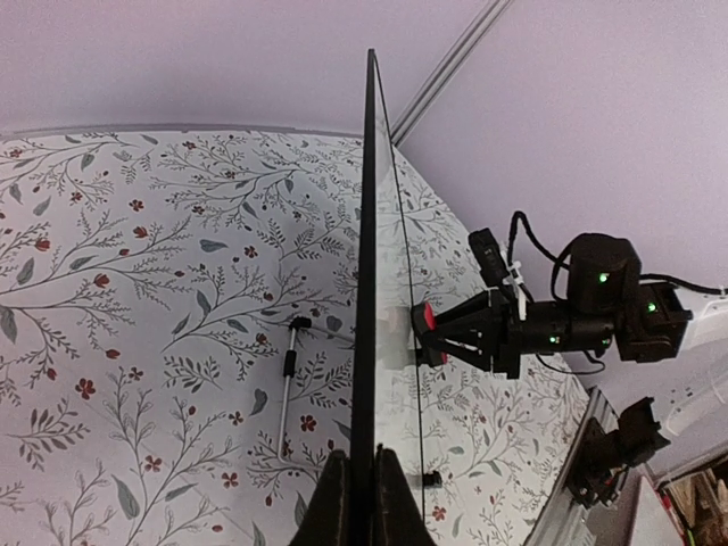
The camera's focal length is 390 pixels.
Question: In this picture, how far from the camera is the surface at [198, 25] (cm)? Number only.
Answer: 40.0

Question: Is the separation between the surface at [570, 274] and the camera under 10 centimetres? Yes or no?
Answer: No

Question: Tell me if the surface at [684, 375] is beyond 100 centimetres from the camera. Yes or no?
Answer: No

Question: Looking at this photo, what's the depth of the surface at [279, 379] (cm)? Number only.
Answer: 34.8

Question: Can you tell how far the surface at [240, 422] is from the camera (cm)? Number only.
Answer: 30.0

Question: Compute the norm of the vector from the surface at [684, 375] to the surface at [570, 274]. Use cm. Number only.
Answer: 55.5

